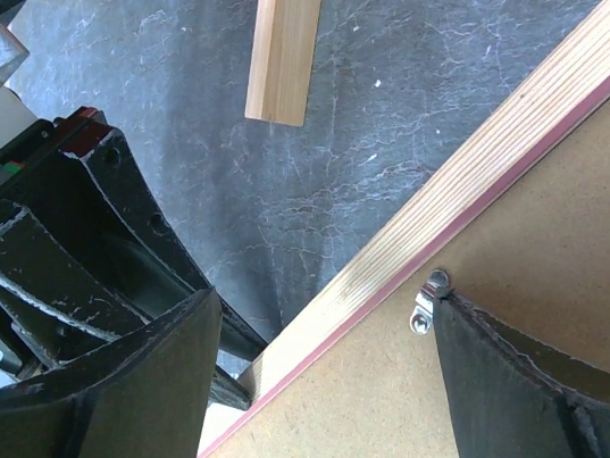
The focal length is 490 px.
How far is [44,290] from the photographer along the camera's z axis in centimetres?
16.4

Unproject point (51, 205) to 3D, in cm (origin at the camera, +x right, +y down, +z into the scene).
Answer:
(-8.9, -0.8, 17.9)

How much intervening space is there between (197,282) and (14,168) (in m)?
0.08

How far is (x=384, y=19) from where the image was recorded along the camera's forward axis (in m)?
0.18

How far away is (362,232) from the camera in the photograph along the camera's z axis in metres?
0.19

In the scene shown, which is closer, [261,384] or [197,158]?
[261,384]

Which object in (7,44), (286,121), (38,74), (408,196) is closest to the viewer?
(7,44)

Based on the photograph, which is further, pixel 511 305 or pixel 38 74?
pixel 38 74

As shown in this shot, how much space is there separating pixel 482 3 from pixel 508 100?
0.04 metres

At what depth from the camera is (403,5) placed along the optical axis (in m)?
0.17

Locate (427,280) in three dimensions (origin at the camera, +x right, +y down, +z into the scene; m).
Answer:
(0.040, 0.016, 0.156)

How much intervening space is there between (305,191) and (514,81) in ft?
0.32

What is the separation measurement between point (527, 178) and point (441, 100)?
0.146 ft

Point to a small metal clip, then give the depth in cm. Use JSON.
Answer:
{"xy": [425, 310], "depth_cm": 15.8}

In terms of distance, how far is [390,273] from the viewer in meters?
0.16

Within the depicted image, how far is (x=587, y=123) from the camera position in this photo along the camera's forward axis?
124 mm

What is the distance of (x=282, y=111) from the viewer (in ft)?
0.68

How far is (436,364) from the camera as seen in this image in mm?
156
